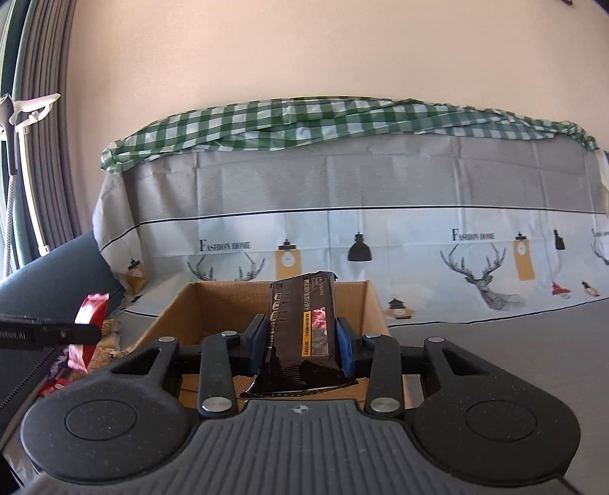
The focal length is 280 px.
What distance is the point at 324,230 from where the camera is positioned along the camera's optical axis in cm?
65.4

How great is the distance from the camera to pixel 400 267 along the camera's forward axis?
63.5 cm

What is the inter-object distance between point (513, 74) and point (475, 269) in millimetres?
724

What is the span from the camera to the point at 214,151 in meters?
0.643

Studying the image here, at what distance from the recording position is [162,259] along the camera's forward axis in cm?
67.1

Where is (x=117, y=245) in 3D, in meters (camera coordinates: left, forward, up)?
(0.447, 0.584, 0.026)

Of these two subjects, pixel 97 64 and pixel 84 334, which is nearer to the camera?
pixel 84 334

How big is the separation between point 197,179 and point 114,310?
392 mm

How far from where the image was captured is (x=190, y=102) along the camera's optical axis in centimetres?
74.9

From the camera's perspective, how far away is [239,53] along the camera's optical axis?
69.5 centimetres

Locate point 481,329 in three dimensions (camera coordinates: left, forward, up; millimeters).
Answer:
(-346, 455, -141)

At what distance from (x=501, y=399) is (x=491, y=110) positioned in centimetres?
87.6

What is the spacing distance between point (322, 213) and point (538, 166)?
2.222ft

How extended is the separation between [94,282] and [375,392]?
672 mm

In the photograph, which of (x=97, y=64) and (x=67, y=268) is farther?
(x=97, y=64)

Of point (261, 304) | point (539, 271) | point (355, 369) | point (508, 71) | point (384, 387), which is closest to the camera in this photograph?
point (384, 387)

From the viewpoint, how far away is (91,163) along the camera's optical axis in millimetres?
832

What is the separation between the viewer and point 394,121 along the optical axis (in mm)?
606

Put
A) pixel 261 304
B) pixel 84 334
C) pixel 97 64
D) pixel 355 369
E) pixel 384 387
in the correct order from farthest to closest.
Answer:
1. pixel 97 64
2. pixel 261 304
3. pixel 84 334
4. pixel 355 369
5. pixel 384 387

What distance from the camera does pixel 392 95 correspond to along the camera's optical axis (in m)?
0.691

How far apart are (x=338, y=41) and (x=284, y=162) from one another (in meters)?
0.445

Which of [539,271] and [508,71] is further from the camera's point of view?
[508,71]

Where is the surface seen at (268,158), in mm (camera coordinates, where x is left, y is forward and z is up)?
(79, 640, 230)
